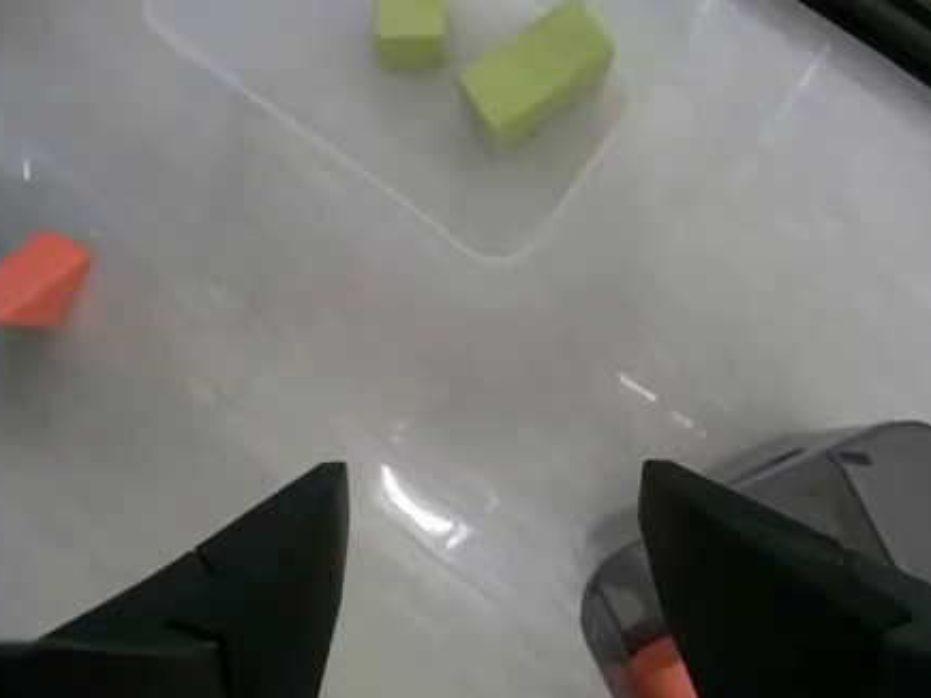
Prompt: Is the yellow-green brick at 418,43 leftwards compared to the claw?
Response: yes

Prompt: Must the end effector translate rightward to align with the block at 523,84?
Response: yes

Prompt: What's the gripper-frame vertical offset between the gripper's line and the block at 523,84?
Response: up: 2.8 in

